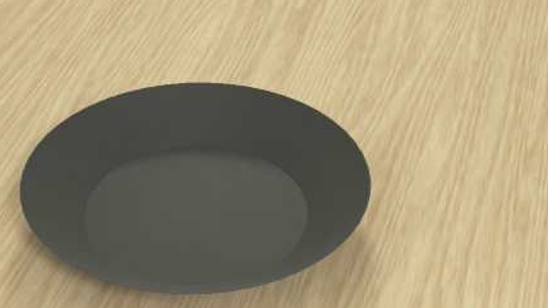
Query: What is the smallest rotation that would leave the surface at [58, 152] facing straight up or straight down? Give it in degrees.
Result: 37 deg
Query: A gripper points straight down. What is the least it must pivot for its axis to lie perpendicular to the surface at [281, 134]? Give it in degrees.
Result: 36 deg
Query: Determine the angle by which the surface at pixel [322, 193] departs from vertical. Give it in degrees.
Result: 55 deg
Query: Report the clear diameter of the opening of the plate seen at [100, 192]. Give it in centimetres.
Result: 25.2 cm
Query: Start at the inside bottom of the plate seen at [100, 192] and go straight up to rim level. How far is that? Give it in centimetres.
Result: 3.2 cm
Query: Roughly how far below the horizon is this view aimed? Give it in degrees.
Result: 36 deg
